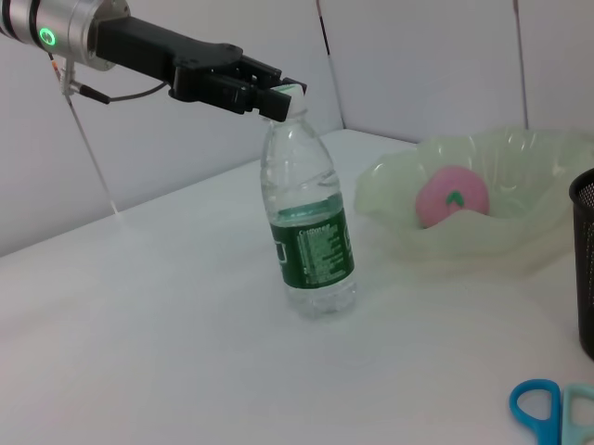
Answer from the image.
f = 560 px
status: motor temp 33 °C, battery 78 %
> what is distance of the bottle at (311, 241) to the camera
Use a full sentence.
The camera sees the bottle at (311, 241) at a depth of 43.1 centimeters.
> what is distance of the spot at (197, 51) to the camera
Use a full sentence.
The photo places the spot at (197, 51) at a depth of 39.4 centimeters.
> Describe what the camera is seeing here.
A black robot gripper is at the cap of a clear plastic bottle with a green label on a white table, with a pale green bowl, a black mesh container and scissors off to the right.
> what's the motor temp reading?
The motor temp is 33 °C.
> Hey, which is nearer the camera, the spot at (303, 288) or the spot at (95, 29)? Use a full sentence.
For the spot at (303, 288) versus the spot at (95, 29), closer to the camera is the spot at (95, 29).
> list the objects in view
gripper, bottle, pale green bowl, pink round item, black mesh container, scissors
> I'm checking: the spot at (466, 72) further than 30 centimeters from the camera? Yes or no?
Yes.
